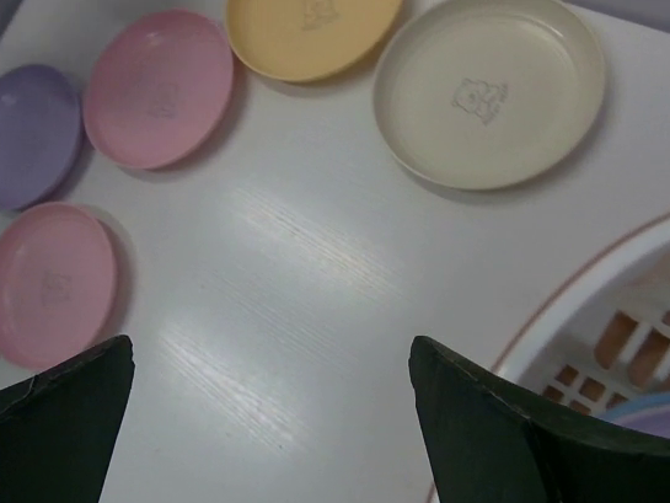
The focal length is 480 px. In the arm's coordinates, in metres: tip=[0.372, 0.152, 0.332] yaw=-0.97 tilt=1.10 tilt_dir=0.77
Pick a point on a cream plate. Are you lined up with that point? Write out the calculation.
Cream plate: pixel (491, 81)
Going straight down, the gripper lands at: (394, 368)
Gap right in the image ≈ 0.102 m
Gap up in the image ≈ 0.265 m
Image right, in the arm's axes = (cos(yaw), sin(yaw)) = (cos(-0.97), sin(-0.97)) = (0.565, -0.825)
Image up, in the arm's axes = (-sin(yaw), cos(yaw)) = (0.825, 0.565)
Move = gap right × image right + gap up × image up = 0.102 × (0.565, -0.825) + 0.265 × (0.825, 0.565) = (0.276, 0.066) m
Target = tip + move = (0.372, 0.152) + (0.276, 0.066) = (0.648, 0.218) m
Distance to move = √(0.276² + 0.066²) = 0.284 m
Lined up (within 0.02 m)? 0.284 ≥ 0.02, so no
